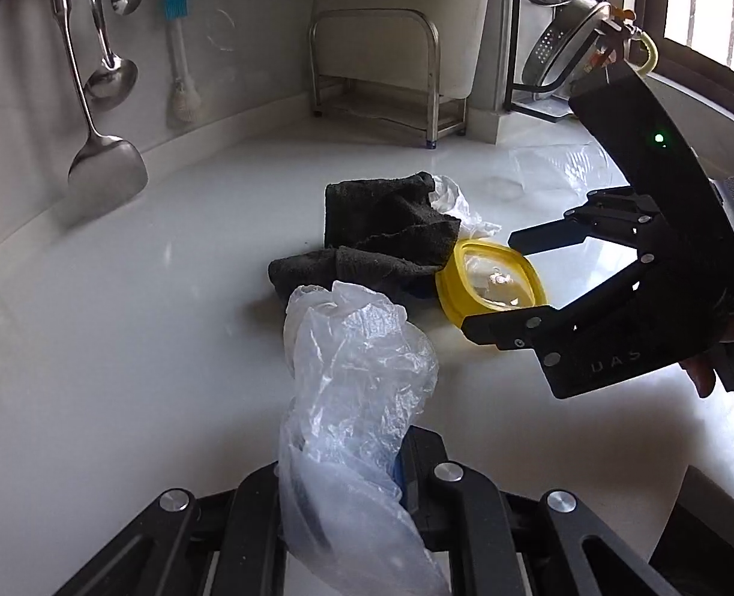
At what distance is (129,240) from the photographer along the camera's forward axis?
30.5 cm

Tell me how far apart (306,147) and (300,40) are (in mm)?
189

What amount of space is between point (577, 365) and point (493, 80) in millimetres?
406

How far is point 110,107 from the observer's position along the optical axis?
0.294 m

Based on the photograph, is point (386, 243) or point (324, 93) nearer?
point (386, 243)

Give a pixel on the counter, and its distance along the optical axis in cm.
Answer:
[126,326], 22.7 cm

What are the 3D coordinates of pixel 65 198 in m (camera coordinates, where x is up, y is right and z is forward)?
(0.123, -0.365, 0.322)

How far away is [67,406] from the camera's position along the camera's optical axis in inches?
6.99

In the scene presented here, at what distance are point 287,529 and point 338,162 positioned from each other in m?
0.378

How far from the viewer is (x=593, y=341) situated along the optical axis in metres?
0.119

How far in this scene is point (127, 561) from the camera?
4.6 cm

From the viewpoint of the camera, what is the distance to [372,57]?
38.9 centimetres

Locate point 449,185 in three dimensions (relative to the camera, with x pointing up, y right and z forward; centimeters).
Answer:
(8.7, 6.4, 26.9)

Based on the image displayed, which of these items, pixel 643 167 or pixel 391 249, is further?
pixel 391 249

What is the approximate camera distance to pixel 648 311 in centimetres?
10.3

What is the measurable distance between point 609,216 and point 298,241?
221mm

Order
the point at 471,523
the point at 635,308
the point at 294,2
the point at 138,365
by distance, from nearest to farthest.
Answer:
the point at 471,523, the point at 635,308, the point at 138,365, the point at 294,2

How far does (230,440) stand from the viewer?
0.170 m
